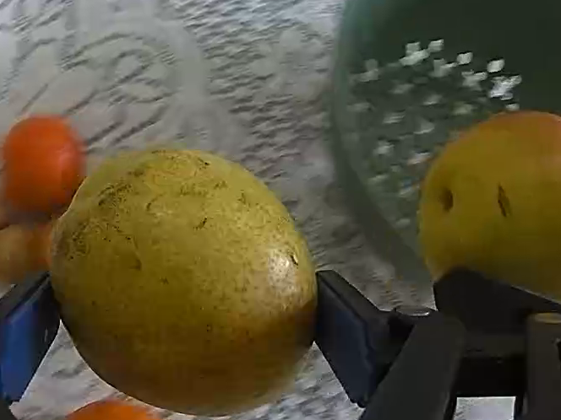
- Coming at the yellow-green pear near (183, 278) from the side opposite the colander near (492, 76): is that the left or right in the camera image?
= left
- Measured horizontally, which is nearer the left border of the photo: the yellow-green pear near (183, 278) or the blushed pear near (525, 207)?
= the yellow-green pear
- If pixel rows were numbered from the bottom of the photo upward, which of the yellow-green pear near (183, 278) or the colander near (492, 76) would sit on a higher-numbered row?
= the colander
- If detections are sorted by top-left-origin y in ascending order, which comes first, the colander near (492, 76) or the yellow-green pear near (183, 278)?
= the colander
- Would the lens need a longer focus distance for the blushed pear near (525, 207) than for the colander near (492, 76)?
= no
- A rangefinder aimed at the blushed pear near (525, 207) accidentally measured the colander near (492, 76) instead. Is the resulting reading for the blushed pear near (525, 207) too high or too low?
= too high
